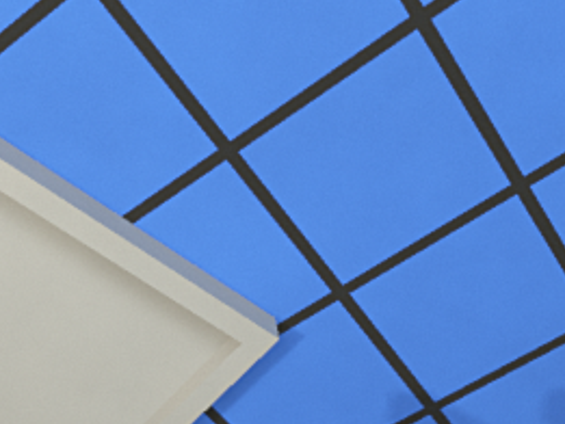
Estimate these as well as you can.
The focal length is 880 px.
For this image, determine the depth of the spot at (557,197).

10.0 inches

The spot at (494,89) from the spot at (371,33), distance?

1.4 inches

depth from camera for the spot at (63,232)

9.3 inches

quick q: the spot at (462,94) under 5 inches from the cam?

No

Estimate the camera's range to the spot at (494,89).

9.3 inches

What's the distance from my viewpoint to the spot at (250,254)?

9.9 inches

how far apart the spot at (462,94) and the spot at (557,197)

1.7 inches

